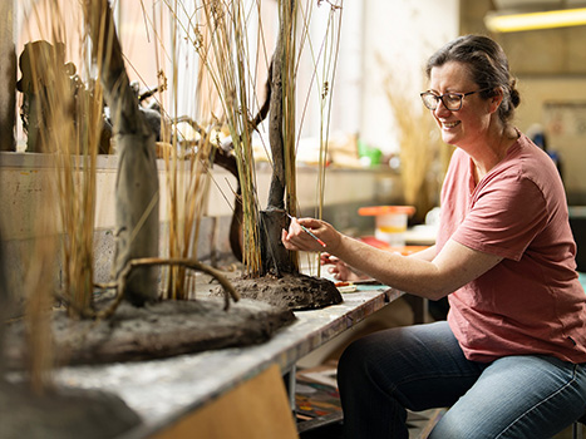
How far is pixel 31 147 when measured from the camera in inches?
61.6

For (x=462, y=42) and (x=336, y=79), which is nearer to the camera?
(x=462, y=42)

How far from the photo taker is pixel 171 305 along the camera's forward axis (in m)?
1.23

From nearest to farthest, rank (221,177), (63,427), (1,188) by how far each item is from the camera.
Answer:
(63,427), (1,188), (221,177)

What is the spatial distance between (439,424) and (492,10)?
6.41 meters

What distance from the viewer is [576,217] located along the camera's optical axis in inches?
240

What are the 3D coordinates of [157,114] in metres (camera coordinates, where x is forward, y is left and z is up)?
(1.90, 0.37, 0.29)

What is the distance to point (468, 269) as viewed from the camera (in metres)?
1.60

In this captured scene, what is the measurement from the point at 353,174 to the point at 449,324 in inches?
87.6

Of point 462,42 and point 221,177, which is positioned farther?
point 221,177

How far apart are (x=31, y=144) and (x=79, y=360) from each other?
28.8 inches

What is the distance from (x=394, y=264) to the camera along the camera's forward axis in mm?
1618

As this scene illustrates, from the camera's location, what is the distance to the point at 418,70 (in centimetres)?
532

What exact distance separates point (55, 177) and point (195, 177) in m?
0.26

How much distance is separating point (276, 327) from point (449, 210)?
82 centimetres

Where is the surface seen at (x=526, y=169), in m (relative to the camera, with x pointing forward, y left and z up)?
(1.63, -0.55, 0.12)

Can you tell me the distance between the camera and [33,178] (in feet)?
4.79

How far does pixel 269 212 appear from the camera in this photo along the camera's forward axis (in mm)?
1634

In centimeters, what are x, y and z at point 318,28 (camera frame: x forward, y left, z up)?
(492, -18, 137)

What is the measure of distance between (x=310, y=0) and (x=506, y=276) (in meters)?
0.81

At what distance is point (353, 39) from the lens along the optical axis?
551 cm

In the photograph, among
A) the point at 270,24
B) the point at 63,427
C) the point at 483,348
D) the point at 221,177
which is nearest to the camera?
the point at 63,427
